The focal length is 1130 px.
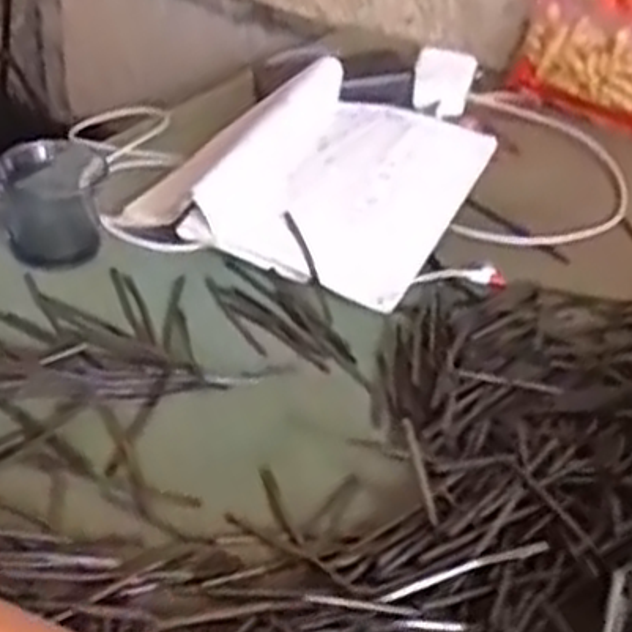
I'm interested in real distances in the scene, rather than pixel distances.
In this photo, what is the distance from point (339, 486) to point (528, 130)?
0.479 m

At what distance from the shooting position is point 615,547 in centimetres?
56.7

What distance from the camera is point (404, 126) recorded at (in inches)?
35.02

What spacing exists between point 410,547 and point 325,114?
16.97 inches

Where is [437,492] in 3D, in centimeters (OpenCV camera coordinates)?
(6.5, 9.5, 60.9)

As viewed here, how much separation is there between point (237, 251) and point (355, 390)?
157 mm

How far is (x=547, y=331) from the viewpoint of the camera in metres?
0.761

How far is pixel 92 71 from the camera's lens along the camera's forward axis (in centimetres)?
152.5

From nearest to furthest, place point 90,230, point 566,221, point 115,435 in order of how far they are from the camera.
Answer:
point 115,435 → point 90,230 → point 566,221

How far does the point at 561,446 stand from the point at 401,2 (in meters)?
0.686

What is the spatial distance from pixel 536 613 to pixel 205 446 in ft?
0.698

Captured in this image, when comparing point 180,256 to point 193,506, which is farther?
point 180,256

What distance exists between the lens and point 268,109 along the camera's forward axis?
0.899 m

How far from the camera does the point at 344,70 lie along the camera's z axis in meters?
0.961

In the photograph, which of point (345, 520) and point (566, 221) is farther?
point (566, 221)

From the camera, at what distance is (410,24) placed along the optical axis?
3.957 feet

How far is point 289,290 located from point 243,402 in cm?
12.3

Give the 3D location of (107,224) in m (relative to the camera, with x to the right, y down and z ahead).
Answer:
(-0.152, -0.066, 0.824)

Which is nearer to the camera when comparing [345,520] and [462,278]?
[345,520]

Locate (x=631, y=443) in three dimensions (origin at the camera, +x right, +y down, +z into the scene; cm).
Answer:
(17.4, 7.2, 64.4)

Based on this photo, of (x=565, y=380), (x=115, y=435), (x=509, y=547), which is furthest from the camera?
(x=565, y=380)

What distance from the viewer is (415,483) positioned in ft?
2.033

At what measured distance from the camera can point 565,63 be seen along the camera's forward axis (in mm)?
1050
